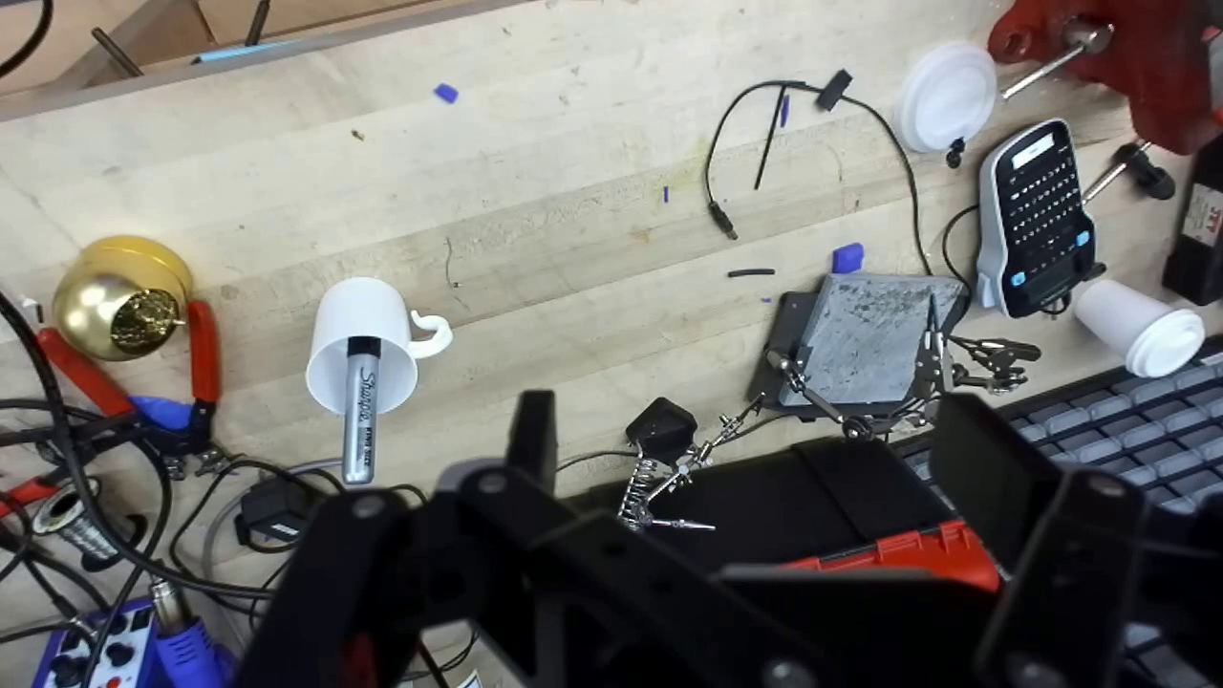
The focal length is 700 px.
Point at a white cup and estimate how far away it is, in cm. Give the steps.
Pixel: (1152, 333)
Endpoints: (1125, 358), (1149, 297)
Apparent size = √((1149 − 1125)² + (358 − 297)²) = 66 px
Physical size ≈ 6.6 cm
Distance from the camera = focal length × physical size / apparent size = 700 × 6.6 / 66 = 70.0 cm
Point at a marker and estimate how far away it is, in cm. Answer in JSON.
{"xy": [363, 345], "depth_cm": 50.0}
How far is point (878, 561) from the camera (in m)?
0.65
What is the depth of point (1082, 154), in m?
0.67
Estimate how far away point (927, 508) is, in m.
0.70
